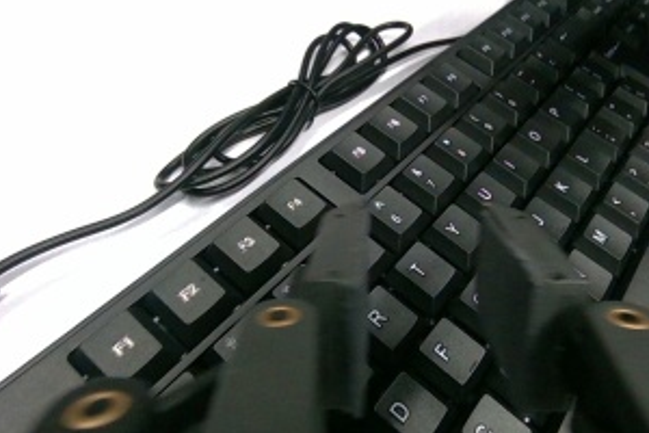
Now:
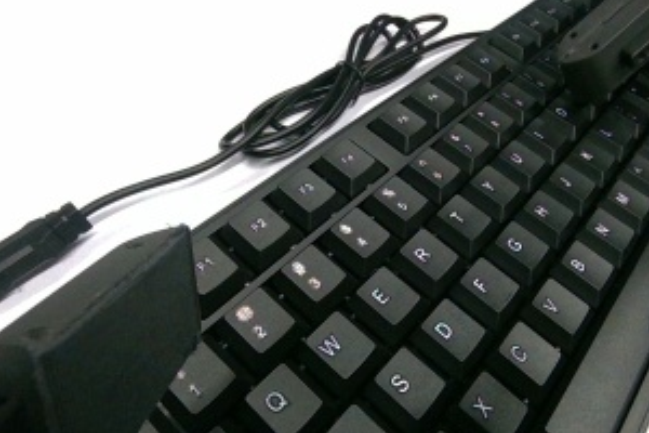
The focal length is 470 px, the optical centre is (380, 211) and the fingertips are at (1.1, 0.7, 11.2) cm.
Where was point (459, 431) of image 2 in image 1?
out of view
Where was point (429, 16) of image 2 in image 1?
[393, 22]
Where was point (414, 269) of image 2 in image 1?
[367, 337]
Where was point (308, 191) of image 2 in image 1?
[247, 247]
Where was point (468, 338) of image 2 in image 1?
[427, 420]
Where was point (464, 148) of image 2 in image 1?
[426, 184]
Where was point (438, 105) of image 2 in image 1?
[398, 132]
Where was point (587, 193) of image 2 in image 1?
[561, 232]
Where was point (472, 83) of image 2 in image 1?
[437, 105]
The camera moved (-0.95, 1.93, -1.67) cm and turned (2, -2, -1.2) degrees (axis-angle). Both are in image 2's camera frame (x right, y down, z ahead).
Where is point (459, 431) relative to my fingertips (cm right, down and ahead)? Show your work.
In image 1: out of view, so can't triangulate
Estimated depth ≈ 11.3 cm
Right of the camera = (x − centre x) × depth ÷ focal length = (459 − 380) × 11.3 ÷ 470 = 1.9 cm
Down from the camera = (y − centre y) × depth ÷ focal length = (431 − 211) × 11.3 ÷ 470 = 5.3 cm
From the fingertips = (right, down, depth) − fingertips = (1.9, 5.3, 11.3) − (1.1, 0.7, 11.2) = (0.8, 4.6, 0.1) cm
Between the fingers? no
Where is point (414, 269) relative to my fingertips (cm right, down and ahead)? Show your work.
In image 1: (367, 337)
Lens distortion: small
Corrected for the turn = (367, 337) rotated by (-2, 2, 1.2) degrees = (381, 355)
Disparity in y = 355 − 269 = 86 px
Pixels from centre = 355 − 211 = 144 px
Depth = (focal length × move down − pixels from centre × move ahead) ÷ disparity = (470 × 1.93 − 144 × (-1.67)) ÷ 86 = (907.1 − (-240.48)) ÷ 86 = 1147.58 ÷ 86 = 13.3 cm
Right of the camera = (x − centre x) × depth ÷ focal length = (414 − 380) × 13.3 ÷ 470 = 1.0 cm
Down from the camera = (y − centre y) × depth ÷ focal length = (269 − 211) × 13.3 ÷ 470 = 1.6 cm
From the fingertips = (right, down, depth) − fingertips = (1.0, 1.6, 13.3) − (1.1, 0.7, 11.2) = (-0.1, 0.9, 2.1) cm
Between the fingers? no
